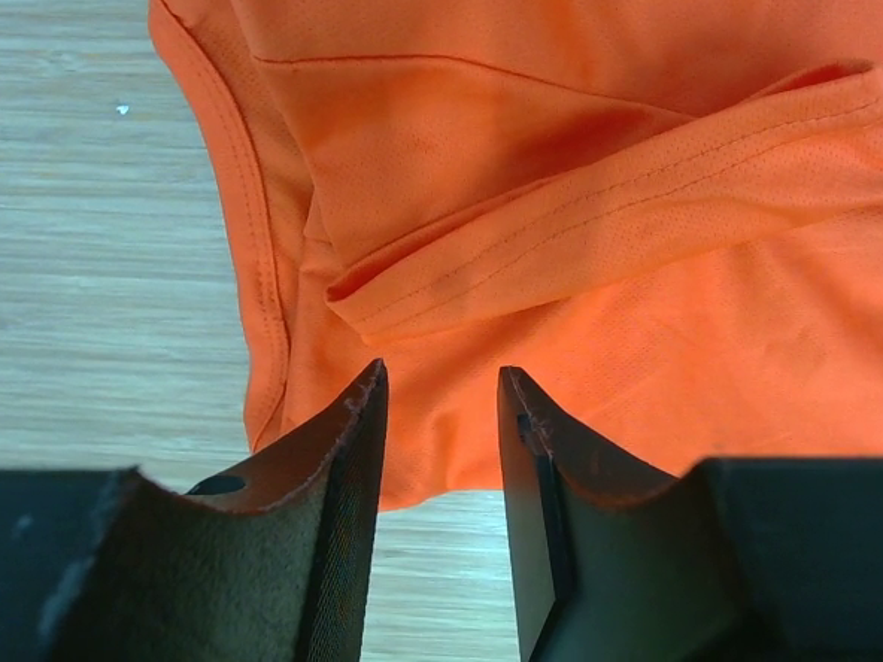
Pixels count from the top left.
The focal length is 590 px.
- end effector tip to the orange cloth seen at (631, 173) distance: 7.4 centimetres
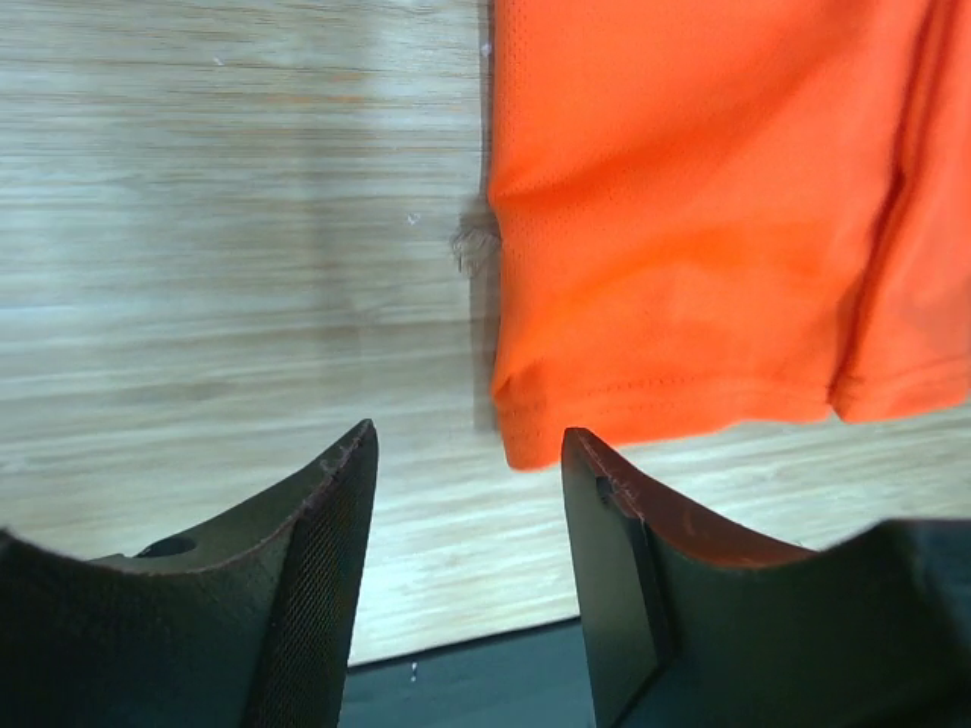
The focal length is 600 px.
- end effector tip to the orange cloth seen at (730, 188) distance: 9.3 centimetres
